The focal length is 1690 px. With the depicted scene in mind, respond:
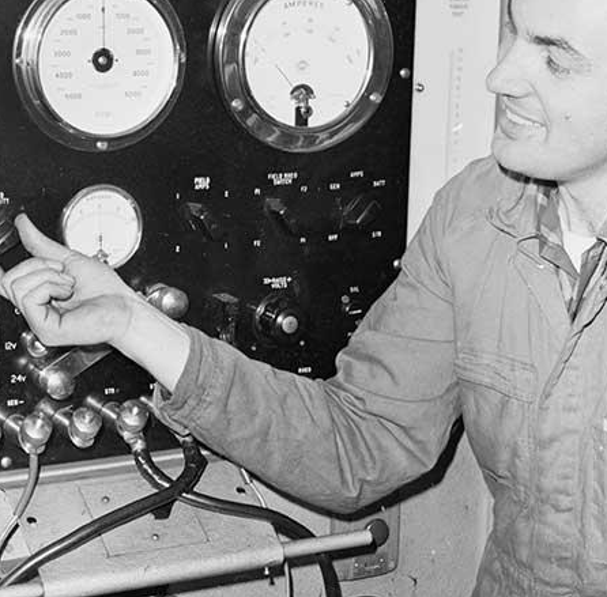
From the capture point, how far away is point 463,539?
2180 mm

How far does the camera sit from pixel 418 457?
2.05 meters

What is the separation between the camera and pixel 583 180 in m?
1.92

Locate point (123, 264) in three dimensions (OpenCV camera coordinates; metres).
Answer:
(-0.20, -0.04, 1.87)

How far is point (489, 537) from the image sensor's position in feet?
7.01

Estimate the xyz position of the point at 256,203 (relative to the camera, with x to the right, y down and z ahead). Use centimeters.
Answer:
(-5, -11, 195)

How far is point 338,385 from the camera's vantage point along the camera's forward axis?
6.61 feet

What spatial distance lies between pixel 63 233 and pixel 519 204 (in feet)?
1.72

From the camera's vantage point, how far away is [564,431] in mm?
1877

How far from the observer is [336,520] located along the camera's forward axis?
2.08 meters

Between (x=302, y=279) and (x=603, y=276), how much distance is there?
36 centimetres

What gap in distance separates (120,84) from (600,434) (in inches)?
25.6

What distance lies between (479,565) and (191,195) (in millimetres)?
644

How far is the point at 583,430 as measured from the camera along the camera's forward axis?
187cm

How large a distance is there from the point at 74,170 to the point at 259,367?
0.31 metres

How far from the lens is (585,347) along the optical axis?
1.87 metres

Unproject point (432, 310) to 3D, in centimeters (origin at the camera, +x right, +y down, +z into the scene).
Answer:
(15, 1, 200)

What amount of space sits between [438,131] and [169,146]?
1.21 feet
